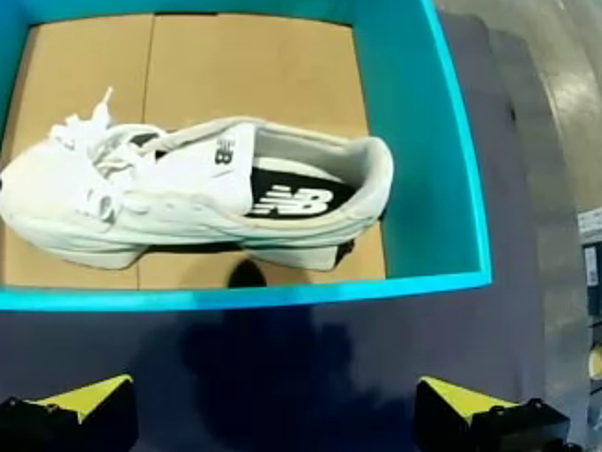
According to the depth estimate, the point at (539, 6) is 177.9 cm from the camera.
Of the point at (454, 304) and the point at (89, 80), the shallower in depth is the point at (89, 80).
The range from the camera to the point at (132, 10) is 32.3 cm.
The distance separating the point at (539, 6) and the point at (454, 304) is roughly 241.1 cm.
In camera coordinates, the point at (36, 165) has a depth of 22.6 cm.
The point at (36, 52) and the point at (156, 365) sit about 32.6 cm from each other.
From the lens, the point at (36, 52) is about 29.7 cm away.
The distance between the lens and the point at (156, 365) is 28.5 cm.
